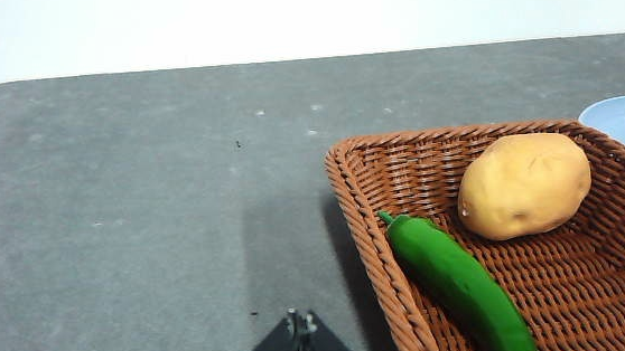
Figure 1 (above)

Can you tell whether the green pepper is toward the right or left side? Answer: right
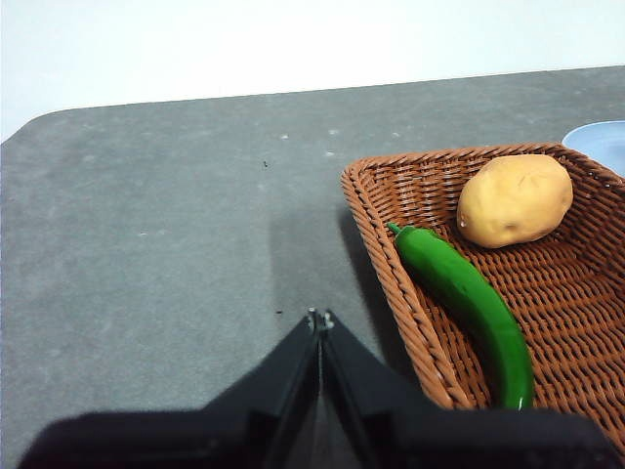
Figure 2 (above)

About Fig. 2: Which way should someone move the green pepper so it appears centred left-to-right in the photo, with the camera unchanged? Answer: left
